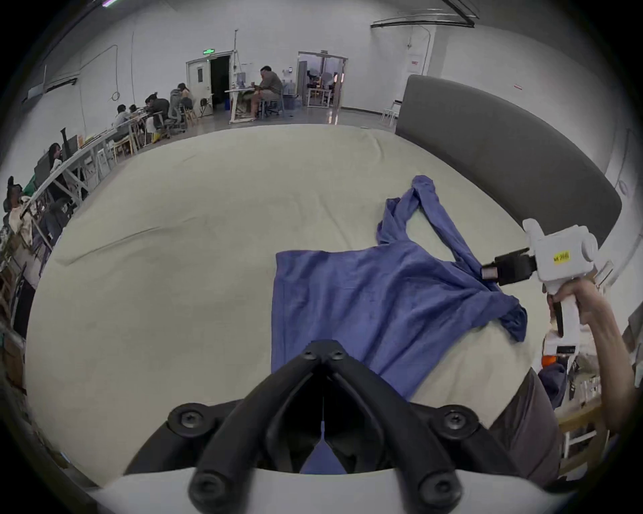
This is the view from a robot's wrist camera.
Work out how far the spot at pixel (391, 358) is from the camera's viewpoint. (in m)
0.213 metres
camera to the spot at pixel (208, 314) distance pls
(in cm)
22.8 centimetres
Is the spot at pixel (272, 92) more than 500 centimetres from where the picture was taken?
no
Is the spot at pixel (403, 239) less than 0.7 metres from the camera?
yes
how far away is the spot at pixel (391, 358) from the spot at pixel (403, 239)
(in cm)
23.1 centimetres
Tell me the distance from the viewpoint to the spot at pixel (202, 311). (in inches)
9.0 inches
